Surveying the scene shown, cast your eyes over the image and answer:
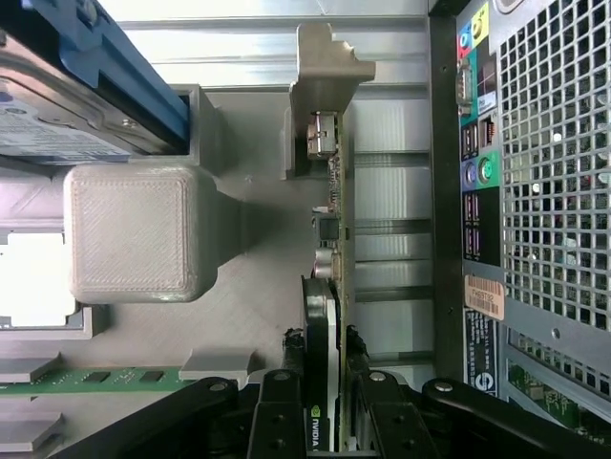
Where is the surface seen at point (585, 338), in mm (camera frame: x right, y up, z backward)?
(93, -35, -123)

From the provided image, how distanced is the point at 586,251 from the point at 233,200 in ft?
0.50

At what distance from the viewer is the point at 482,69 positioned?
0.18 m

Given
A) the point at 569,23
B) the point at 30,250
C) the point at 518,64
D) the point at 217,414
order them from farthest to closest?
1. the point at 30,250
2. the point at 518,64
3. the point at 569,23
4. the point at 217,414

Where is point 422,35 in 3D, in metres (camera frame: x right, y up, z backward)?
(0.070, 0.118, -0.222)

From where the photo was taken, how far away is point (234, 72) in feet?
0.72

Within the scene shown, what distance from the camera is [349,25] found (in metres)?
0.22

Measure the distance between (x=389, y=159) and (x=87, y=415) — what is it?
23.2 centimetres

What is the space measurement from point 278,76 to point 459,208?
129 millimetres

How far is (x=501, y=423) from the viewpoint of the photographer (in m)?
0.09

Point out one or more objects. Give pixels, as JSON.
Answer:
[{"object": "gpu", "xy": [338, 215]}]

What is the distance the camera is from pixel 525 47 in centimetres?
14.8

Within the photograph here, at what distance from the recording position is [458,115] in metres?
0.20

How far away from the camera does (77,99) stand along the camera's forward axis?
0.341 feet

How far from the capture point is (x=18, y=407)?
0.21 metres

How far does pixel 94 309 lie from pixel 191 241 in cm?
16.3

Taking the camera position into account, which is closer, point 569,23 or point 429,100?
point 569,23

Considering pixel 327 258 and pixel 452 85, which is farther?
pixel 452 85
